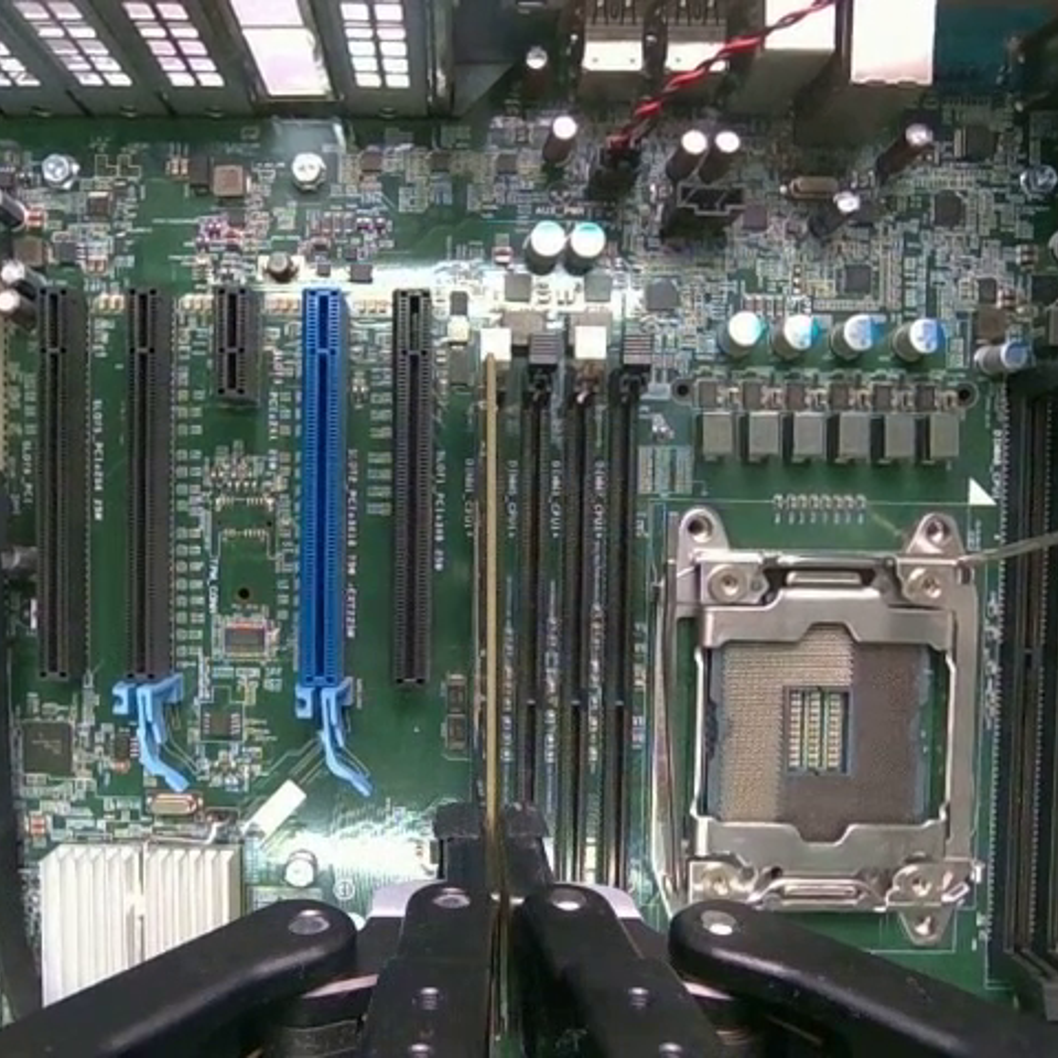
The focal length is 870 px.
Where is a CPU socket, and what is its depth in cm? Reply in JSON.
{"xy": [836, 662], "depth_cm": 20.3}
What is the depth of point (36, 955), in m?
0.207
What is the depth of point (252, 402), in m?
0.202
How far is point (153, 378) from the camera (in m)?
0.202
